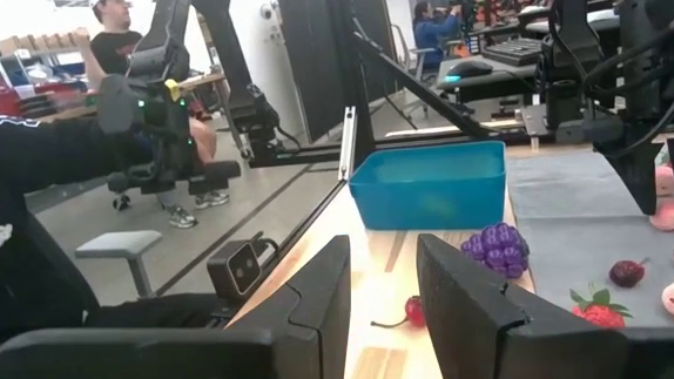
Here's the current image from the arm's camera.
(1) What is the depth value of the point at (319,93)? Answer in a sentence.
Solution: The z-distance from the camera to the point at (319,93) is 3.719 meters.
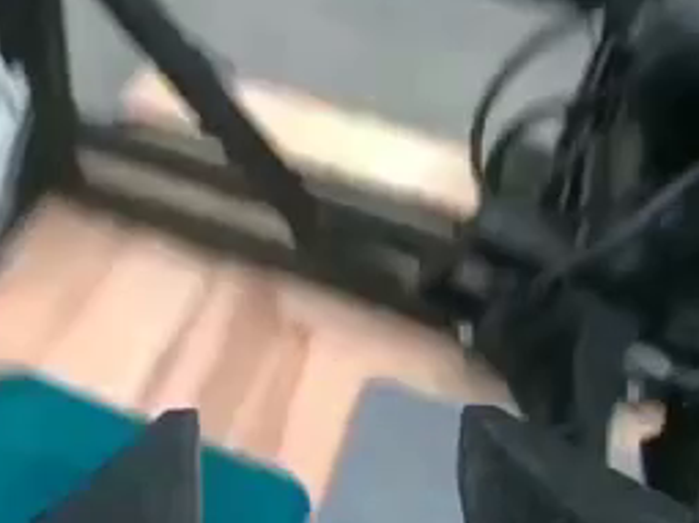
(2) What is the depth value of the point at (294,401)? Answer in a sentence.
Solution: The z-distance from the camera to the point at (294,401) is 0.547 meters.
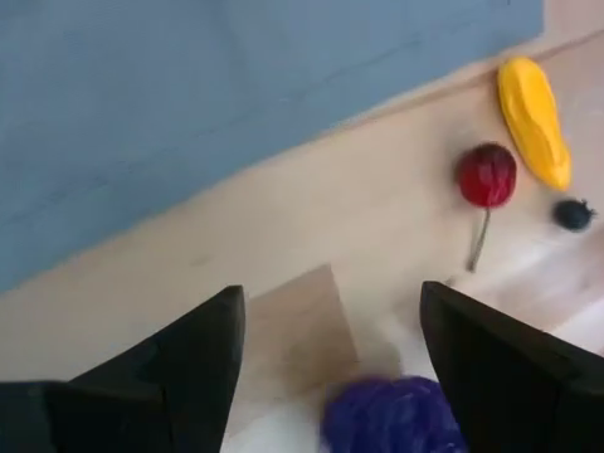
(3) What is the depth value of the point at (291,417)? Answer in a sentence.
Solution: The z-distance from the camera to the point at (291,417) is 0.154 meters.
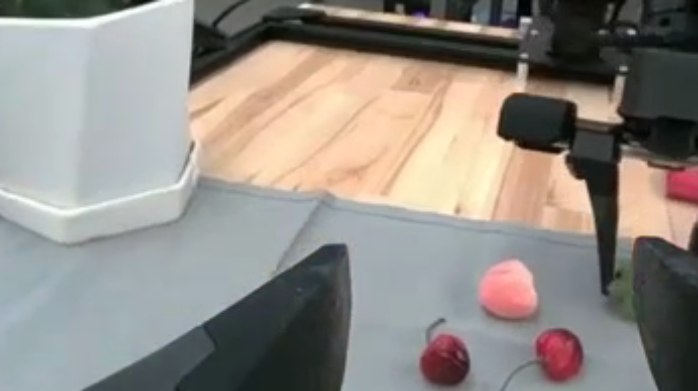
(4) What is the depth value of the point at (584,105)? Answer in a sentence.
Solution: The z-distance from the camera to the point at (584,105) is 0.639 meters.
